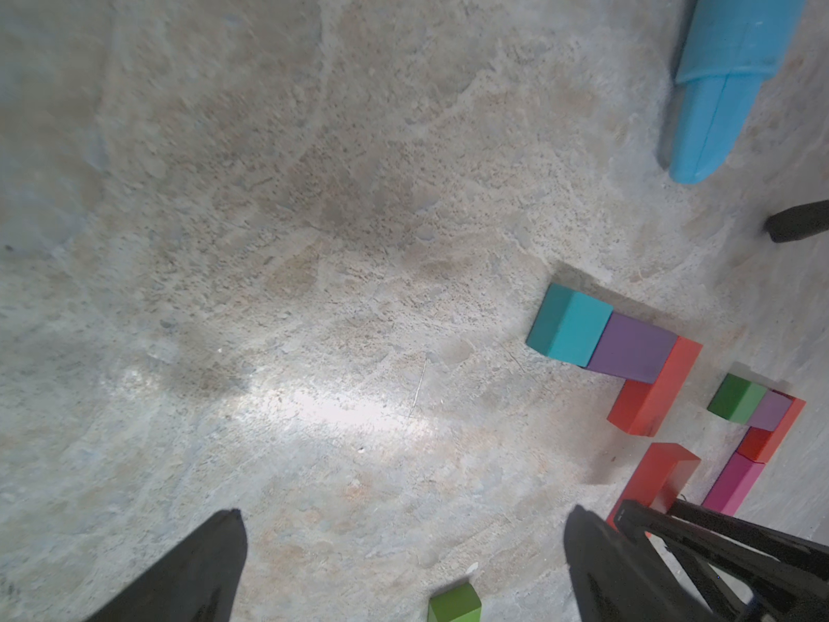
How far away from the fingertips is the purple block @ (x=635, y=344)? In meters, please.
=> approximately 0.145 m
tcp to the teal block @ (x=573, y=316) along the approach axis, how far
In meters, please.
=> approximately 0.074 m
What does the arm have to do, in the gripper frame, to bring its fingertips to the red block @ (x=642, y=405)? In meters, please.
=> right 0.135 m, then down 0.040 m, then forward 0.095 m
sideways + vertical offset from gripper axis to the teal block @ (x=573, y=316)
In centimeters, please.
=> right 7.3 cm, then up 2.2 cm
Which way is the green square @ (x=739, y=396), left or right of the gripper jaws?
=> right
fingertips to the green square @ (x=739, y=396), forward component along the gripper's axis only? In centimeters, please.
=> approximately 13.5 cm
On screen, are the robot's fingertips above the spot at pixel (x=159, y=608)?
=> yes
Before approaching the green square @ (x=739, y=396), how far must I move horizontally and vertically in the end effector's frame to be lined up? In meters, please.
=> right 0.235 m, then down 0.065 m
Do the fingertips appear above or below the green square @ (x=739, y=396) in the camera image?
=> below
